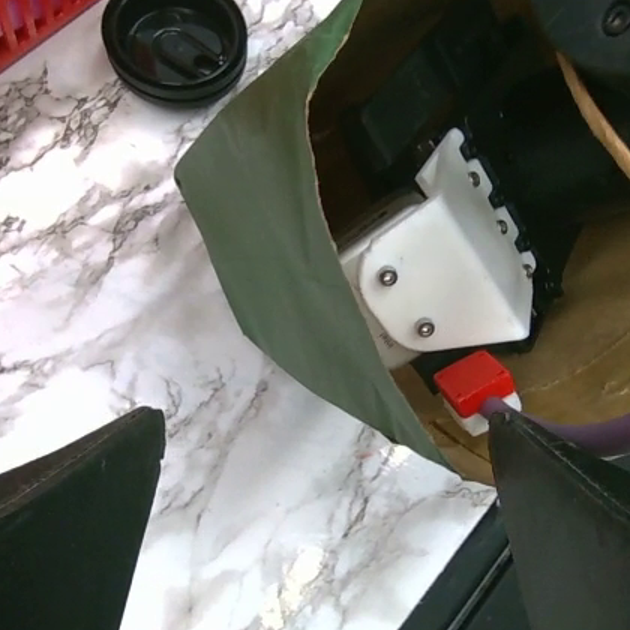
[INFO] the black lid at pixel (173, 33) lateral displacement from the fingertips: Left 11.3 cm
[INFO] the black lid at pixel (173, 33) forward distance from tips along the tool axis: 33.1 cm
